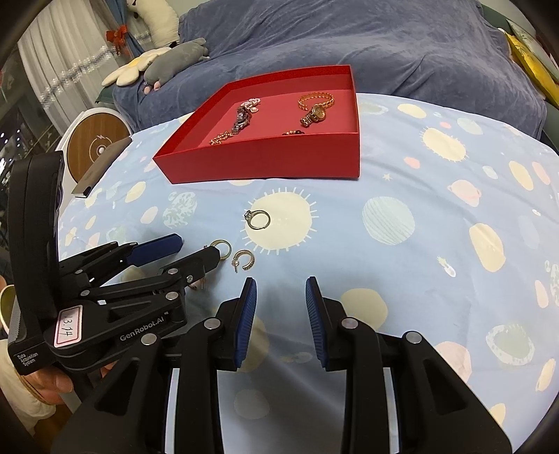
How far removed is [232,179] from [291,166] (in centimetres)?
7.4

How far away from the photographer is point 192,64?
0.91m

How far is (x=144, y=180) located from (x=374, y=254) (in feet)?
1.12

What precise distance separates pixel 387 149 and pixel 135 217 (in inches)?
12.94

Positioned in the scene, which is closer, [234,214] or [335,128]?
[234,214]

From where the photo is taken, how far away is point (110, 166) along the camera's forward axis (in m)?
0.41

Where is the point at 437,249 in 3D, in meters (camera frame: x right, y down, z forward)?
(0.123, 0.017, 0.135)

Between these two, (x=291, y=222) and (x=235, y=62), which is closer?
(x=291, y=222)

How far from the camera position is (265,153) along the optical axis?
19.0 centimetres

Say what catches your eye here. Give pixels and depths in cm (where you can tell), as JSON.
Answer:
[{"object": "pink sticker", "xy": [68, 325]}, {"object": "gold watch", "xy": [314, 114], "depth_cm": 25.4}]

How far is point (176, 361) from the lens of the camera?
6.3 cm

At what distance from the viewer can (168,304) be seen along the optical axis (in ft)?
0.30

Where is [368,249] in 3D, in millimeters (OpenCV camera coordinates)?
(67, 17, 152)

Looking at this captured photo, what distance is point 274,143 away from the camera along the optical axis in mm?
177

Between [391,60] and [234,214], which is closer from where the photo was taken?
[234,214]

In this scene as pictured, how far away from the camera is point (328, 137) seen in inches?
6.23

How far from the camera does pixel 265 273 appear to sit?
16.1 centimetres

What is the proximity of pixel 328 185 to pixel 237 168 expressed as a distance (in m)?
0.09
